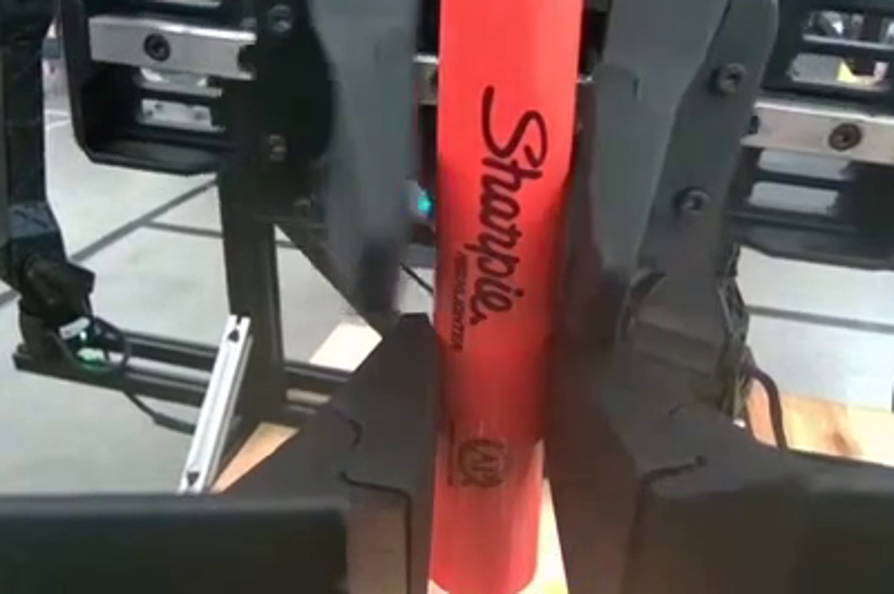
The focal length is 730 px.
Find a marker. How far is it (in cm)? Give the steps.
Location: (512, 79)
Edge pixels: (436, 204), (564, 207)
Apparent size = √((564 - 436)² + (207 - 204)²) = 128 px
Actual size ≈ 1.5 cm
Distance from the camera = focal length × actual size / apparent size = 730 × 1.5 / 128 = 8.6 cm
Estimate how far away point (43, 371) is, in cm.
72.8
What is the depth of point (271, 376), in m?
0.655
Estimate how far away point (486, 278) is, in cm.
9.0
